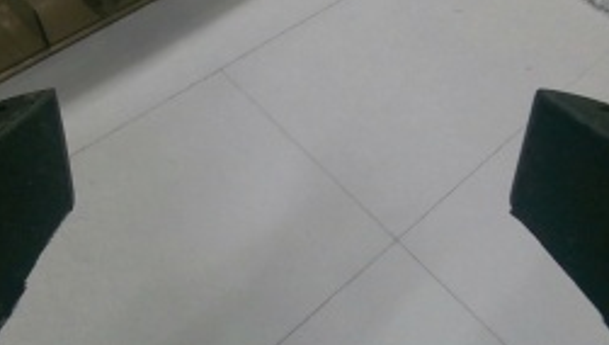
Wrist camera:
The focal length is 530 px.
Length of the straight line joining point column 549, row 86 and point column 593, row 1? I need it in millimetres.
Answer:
62
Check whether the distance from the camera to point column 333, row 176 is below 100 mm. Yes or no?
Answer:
No
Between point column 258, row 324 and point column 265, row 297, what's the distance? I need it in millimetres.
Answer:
8
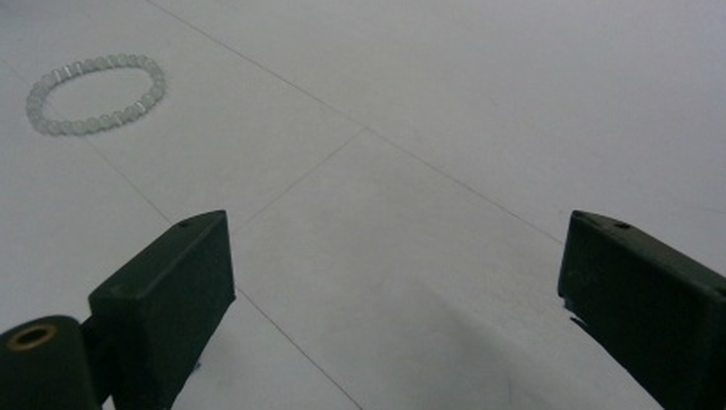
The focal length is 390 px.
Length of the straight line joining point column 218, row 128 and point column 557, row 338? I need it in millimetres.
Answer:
167
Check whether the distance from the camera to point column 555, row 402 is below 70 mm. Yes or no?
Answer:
No
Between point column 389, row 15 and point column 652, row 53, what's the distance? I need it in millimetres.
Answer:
159
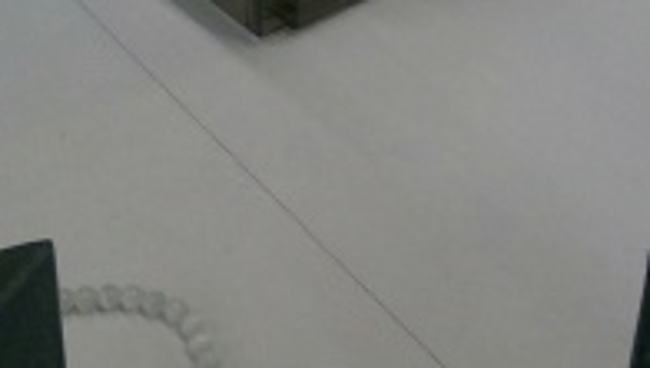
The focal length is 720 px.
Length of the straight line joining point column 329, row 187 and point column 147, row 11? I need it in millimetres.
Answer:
107
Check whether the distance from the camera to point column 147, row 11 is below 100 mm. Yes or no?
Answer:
No
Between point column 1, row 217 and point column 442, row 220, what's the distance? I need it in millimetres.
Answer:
119
